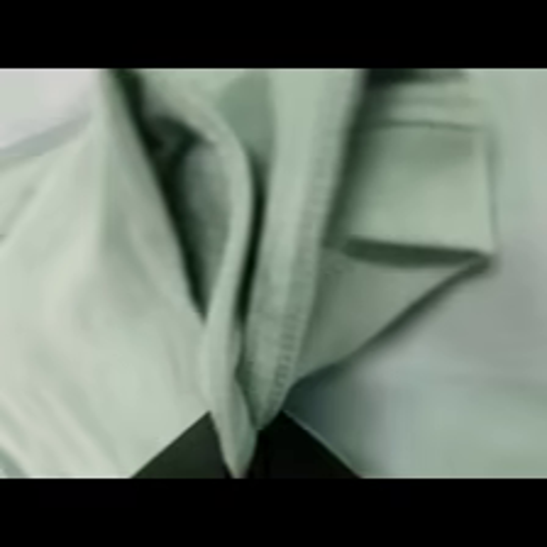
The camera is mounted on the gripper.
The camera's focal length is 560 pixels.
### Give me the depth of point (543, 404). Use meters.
0.155 m

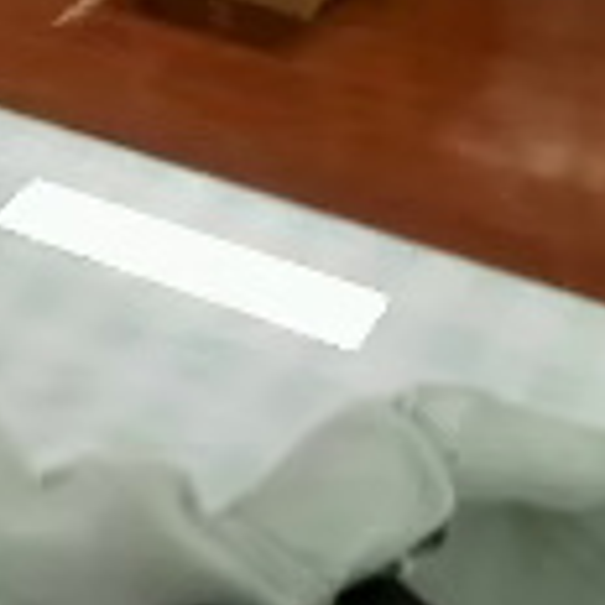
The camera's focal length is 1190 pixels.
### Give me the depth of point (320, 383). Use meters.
0.828 m

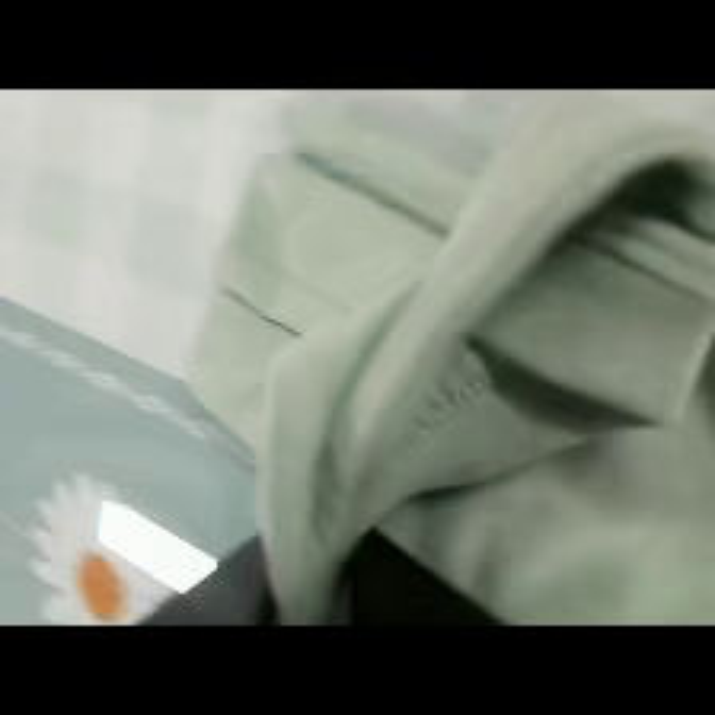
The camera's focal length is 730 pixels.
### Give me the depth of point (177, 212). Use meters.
0.363 m

